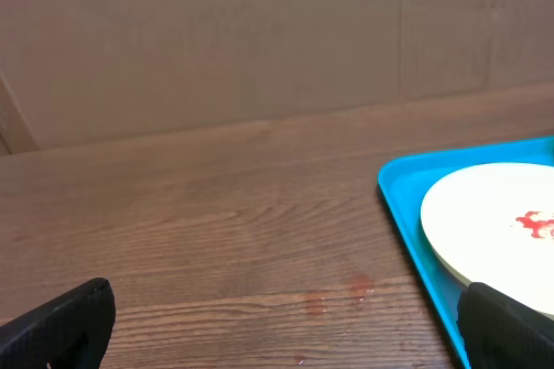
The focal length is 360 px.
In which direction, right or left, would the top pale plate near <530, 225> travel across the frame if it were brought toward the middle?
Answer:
left
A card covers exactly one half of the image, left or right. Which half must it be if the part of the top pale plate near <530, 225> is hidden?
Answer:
right
